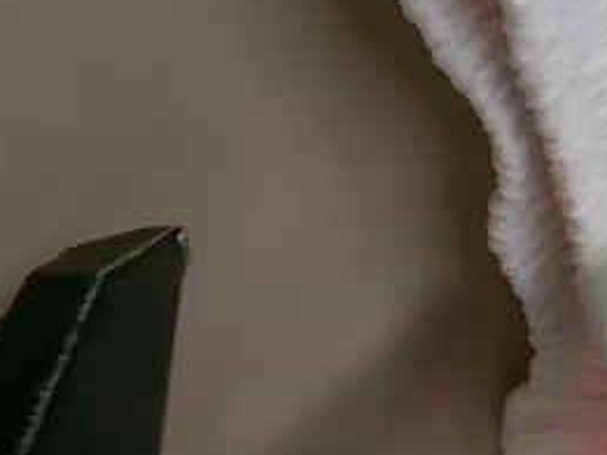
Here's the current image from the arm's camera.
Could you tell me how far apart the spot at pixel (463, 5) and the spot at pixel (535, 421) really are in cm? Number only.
5.6
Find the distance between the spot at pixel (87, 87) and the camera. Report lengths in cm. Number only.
9.9
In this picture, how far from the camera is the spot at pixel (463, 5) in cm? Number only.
9.1
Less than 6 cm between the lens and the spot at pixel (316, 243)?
no
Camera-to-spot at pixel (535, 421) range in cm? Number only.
11.8
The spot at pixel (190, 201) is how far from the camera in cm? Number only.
10.5
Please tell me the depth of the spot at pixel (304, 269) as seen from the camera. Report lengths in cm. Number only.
11.3
